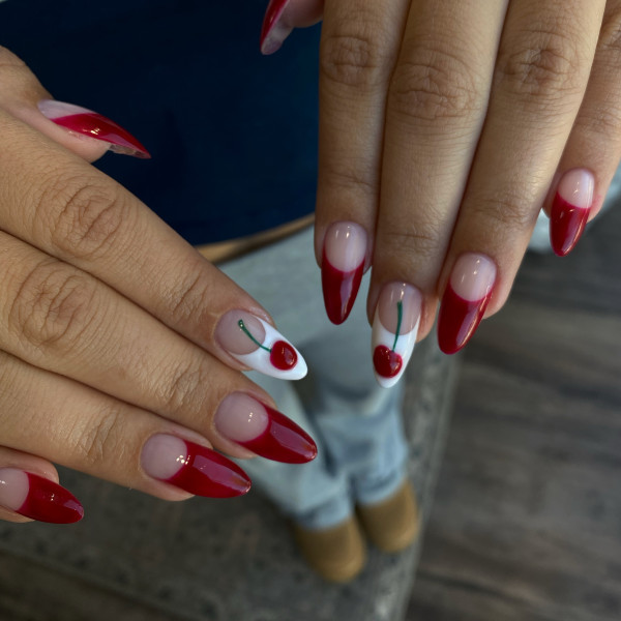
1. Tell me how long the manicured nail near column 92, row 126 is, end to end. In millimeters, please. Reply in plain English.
The real-world length of the manicured nail near column 92, row 126 comes to approximately 31 mm.
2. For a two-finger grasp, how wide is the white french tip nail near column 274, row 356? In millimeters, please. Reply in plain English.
Side to side, the width of the white french tip nail near column 274, row 356 is about 11 mm.
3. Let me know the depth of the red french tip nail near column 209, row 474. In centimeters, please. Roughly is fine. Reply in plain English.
The camera sees the red french tip nail near column 209, row 474 at a depth of 23 cm.
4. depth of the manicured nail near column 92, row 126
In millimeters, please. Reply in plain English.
The distance between the lens and the manicured nail near column 92, row 126 is 227 mm.
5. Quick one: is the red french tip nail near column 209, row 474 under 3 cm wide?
yes
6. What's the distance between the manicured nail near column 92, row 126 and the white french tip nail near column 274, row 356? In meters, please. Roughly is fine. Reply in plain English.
Measured point to point, the manicured nail near column 92, row 126 and the white french tip nail near column 274, row 356 are 0.07 m apart.
